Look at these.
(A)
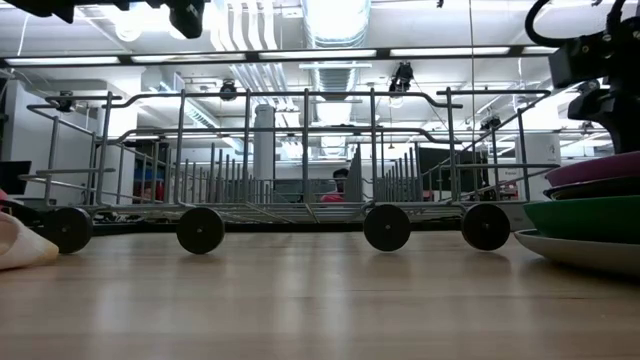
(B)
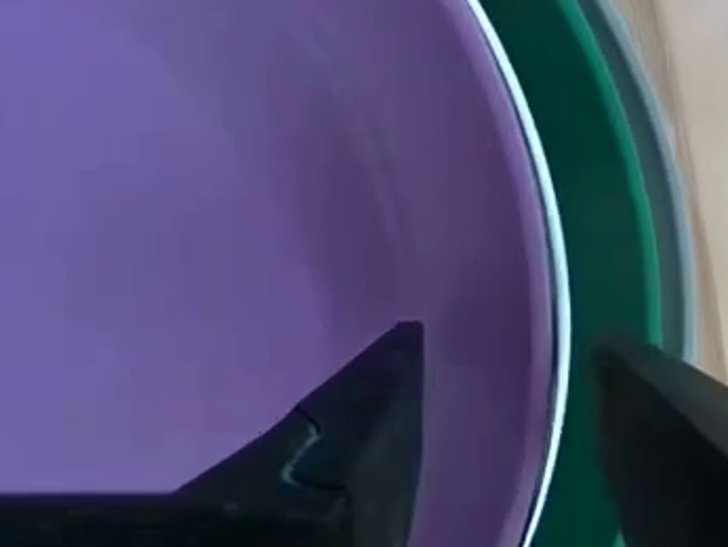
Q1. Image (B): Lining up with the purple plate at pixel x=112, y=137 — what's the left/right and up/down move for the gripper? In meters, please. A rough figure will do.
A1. Approximately 0.08 m to the left and 0.03 m up.

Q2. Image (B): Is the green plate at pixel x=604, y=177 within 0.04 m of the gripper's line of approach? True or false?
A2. True.

